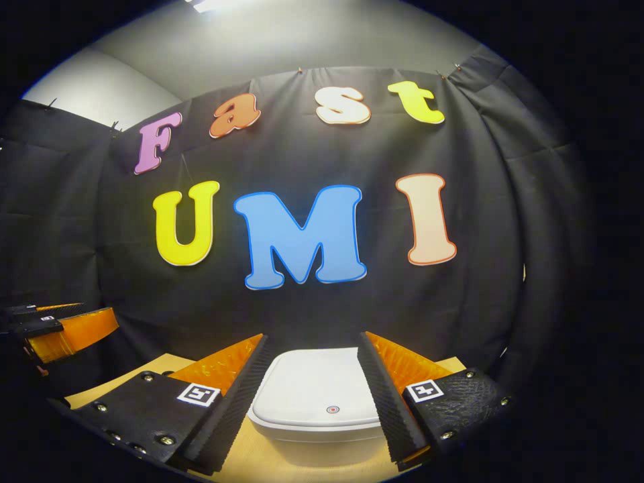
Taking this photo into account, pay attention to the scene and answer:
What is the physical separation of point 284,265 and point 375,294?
0.841 ft

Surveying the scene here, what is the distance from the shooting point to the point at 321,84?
1.871ft

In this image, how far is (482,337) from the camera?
51.8 centimetres

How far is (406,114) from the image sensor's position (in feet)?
1.864

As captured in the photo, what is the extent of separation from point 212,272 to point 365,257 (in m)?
0.428

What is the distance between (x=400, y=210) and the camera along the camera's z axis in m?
0.564

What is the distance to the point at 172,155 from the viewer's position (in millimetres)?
559

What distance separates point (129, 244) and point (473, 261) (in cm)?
116.6

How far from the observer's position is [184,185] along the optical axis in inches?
21.97

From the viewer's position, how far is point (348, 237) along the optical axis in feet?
1.809

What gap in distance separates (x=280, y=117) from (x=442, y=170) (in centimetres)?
53.5

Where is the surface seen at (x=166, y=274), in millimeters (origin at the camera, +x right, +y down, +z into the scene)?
(-496, 115, 548)

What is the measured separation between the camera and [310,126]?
1.842 ft

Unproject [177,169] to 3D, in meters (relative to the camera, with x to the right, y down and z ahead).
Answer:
(-0.473, -0.276, 0.556)

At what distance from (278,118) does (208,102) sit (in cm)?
33.4

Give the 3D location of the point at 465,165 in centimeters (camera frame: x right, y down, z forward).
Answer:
(47.4, -28.6, 55.2)

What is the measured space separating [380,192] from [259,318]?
0.519 meters

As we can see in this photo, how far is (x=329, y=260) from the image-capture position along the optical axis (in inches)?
21.44
